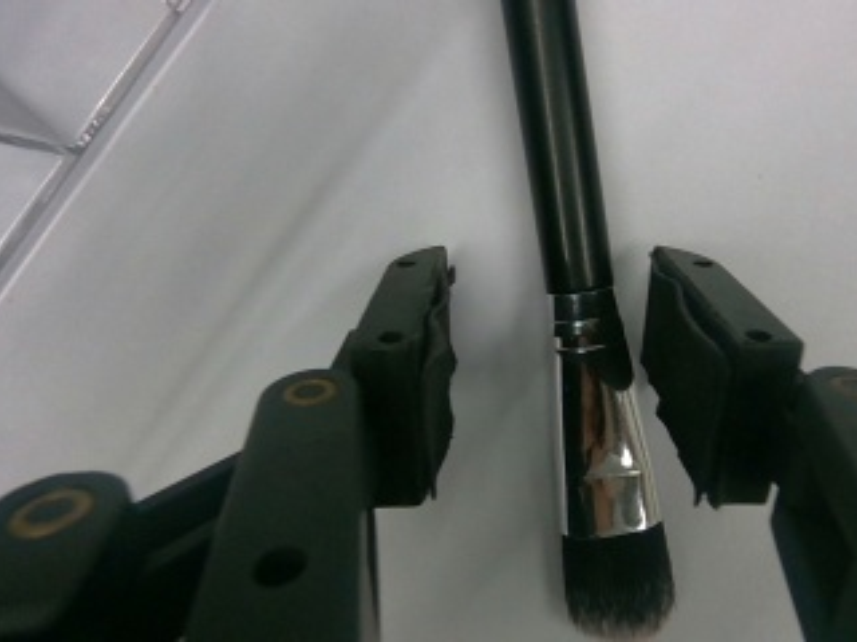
(1) Would shoving the slim black handle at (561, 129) leftward bring it closer to the middle of the picture?
Solution: yes
(2) Viewing this photo on a small screen that starts at the top and scrolls down, which of the slim black handle or the silver ferrule comes into view first?
Solution: the slim black handle
(3) Where would the silver ferrule land, bottom or top, once the image is given a quarter-turn counterclockwise?
Solution: top
